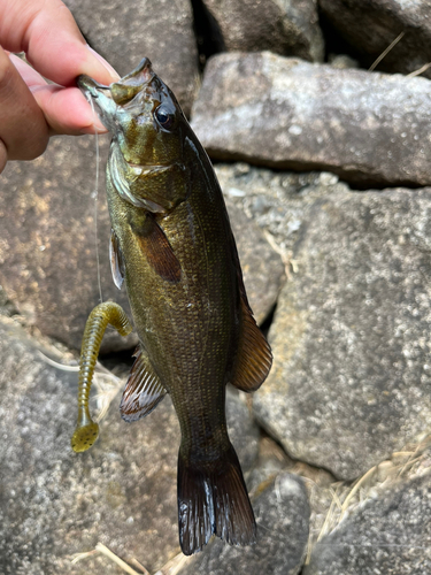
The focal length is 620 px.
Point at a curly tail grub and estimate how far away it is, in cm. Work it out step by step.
Pixel: (89, 365)
Edge pixels: (77, 452), (107, 301)
Size in the image = sqrt((107 - 77)^2 + (452 - 301)^2) = 154 px
Physical size: about 6.4 cm
Distance from the camera = focal length * physical size / size in the image = 620 * 6.4 / 154 = 25.8 cm
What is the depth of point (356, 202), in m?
0.372
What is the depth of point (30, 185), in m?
0.366
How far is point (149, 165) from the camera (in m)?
0.242
